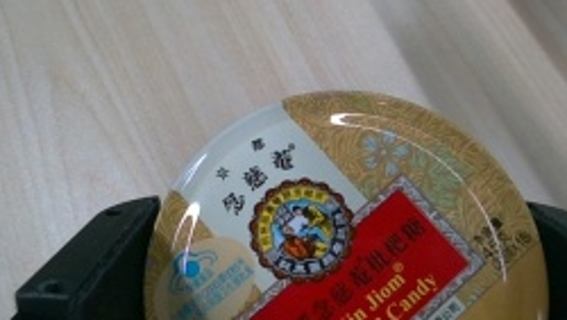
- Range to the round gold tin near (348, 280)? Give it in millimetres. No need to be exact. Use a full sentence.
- The round gold tin near (348, 280) has a depth from the camera of 72 mm.
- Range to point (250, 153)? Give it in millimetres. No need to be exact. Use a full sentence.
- The scene depth at point (250, 153) is 78 mm.
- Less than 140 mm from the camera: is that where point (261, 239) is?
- yes
